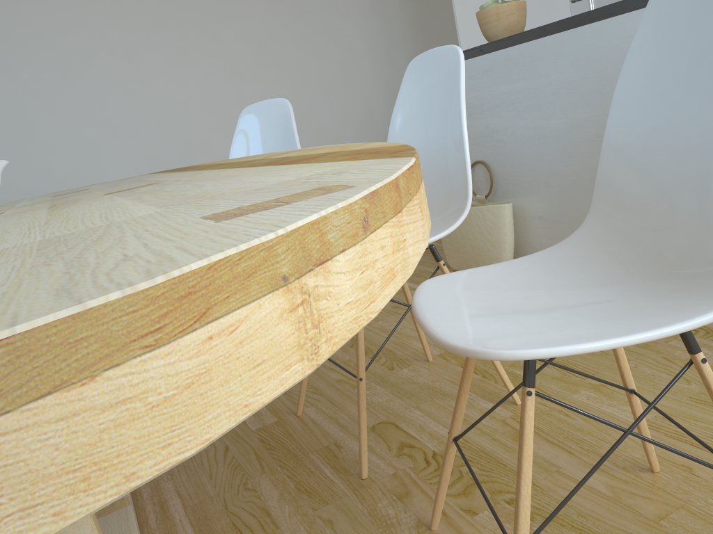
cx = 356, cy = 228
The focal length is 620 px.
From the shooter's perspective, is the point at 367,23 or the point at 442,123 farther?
the point at 367,23

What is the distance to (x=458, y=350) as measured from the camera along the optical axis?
739 millimetres

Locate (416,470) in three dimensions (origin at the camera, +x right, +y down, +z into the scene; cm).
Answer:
(13, 53, 134)

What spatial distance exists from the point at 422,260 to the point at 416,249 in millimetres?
2725

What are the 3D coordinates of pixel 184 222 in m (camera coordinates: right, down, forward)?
(-0.10, 0.00, 0.37)

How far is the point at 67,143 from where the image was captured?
13.7 feet

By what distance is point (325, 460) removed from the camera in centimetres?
146

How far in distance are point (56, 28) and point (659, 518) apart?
14.3 ft

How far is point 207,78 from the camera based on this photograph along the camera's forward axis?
455 centimetres

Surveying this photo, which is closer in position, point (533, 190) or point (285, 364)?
point (285, 364)

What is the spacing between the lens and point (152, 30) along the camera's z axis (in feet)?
14.3

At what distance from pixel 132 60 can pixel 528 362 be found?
419 cm

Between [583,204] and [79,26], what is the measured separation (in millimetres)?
3558

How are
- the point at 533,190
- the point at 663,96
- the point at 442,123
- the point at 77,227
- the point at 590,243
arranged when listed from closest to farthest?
the point at 77,227, the point at 663,96, the point at 590,243, the point at 442,123, the point at 533,190

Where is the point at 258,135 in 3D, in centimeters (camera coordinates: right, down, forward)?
(-37, -35, 235)

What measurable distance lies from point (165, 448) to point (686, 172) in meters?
0.87

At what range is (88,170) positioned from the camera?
13.9ft

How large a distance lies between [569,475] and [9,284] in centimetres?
120

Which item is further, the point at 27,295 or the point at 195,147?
the point at 195,147

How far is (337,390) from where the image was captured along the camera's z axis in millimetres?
1824

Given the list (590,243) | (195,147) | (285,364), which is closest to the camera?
(285,364)

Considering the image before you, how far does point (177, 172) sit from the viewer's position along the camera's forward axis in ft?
4.73

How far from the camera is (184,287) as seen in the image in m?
0.23
